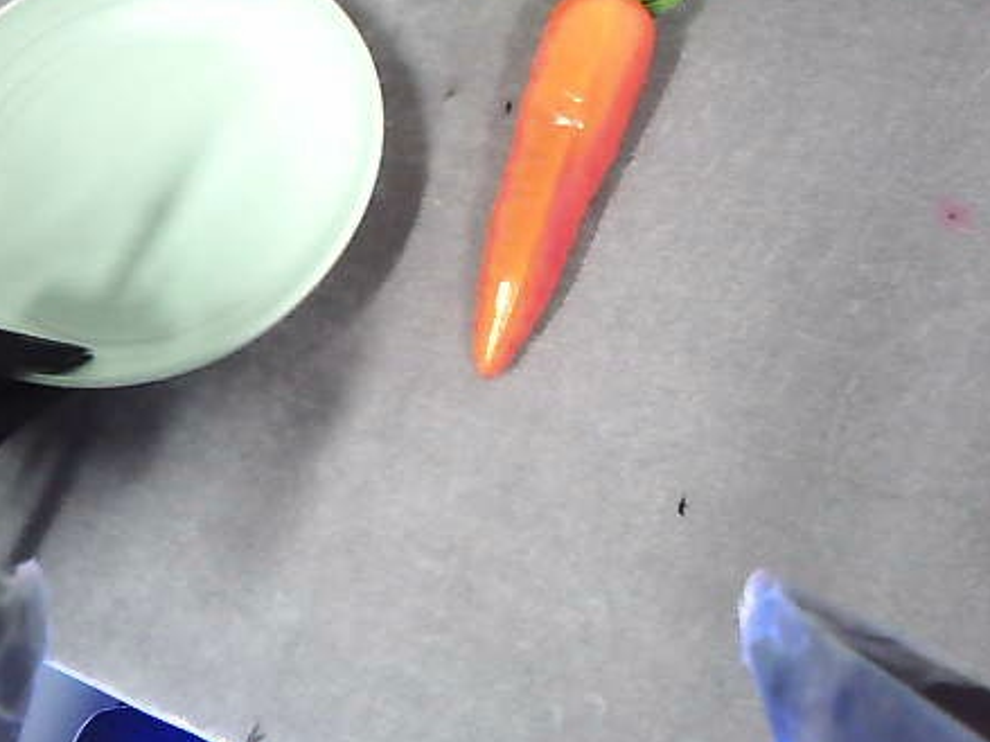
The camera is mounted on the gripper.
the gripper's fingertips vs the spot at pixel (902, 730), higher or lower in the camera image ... Higher.
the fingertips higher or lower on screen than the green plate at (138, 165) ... Lower.
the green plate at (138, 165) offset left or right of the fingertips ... Left: 10.7 cm.
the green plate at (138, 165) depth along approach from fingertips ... 30.9 cm.
